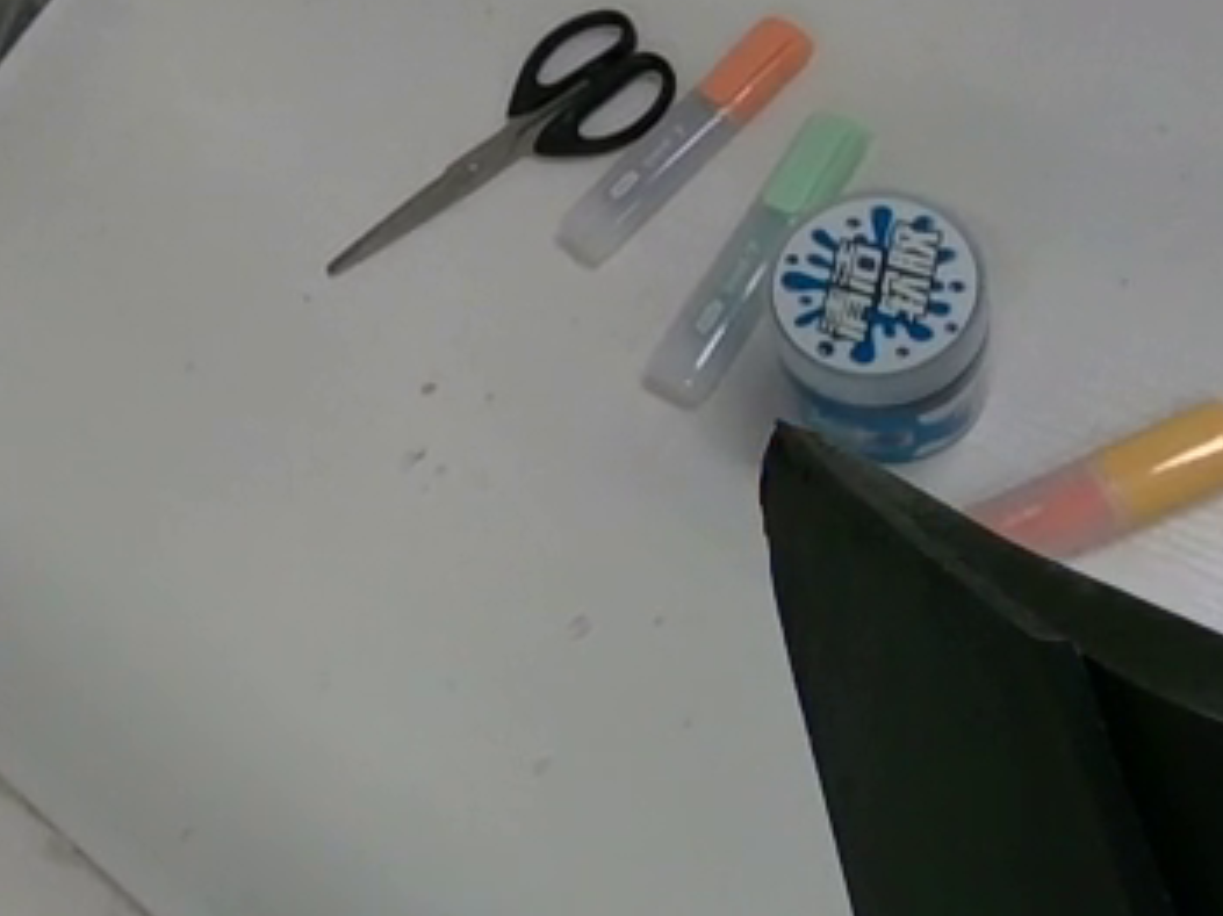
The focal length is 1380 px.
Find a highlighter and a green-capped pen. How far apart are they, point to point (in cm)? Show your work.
Highlighter: at (768, 53), depth ≈ 51.3 cm
Green-capped pen: at (698, 350), depth ≈ 47.9 cm
Difference across the image ≈ 11.4 cm
Depth difference = 51.3 − 47.9 = 3.4 cm
Straight-line distance = √(difference across the image² + depth difference²) = √(11.4² + 3.4²) = 11.9 cm
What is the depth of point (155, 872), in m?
0.472
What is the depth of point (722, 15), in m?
0.544
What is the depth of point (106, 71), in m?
0.652
